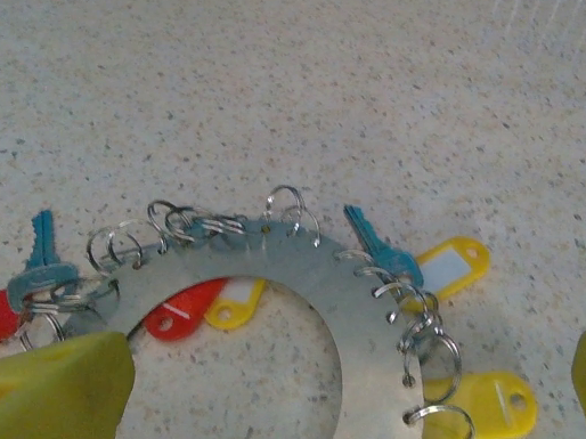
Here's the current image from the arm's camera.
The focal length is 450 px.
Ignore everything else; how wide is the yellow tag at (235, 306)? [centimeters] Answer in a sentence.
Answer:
A gripper closing on the yellow tag at (235, 306) needs an opening of about 1.6 cm.
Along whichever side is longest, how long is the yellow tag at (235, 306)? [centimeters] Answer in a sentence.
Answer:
End to end, the yellow tag at (235, 306) spans about 2.4 cm.
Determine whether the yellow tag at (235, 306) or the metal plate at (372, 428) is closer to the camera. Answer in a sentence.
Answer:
Measured from the camera, the closer of the yellow tag at (235, 306) and the metal plate at (372, 428) is the metal plate.
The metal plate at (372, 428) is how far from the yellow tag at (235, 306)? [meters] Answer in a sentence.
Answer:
distance from the yellow tag at (235, 306) to the metal plate at (372, 428) is roughly 0.070 m
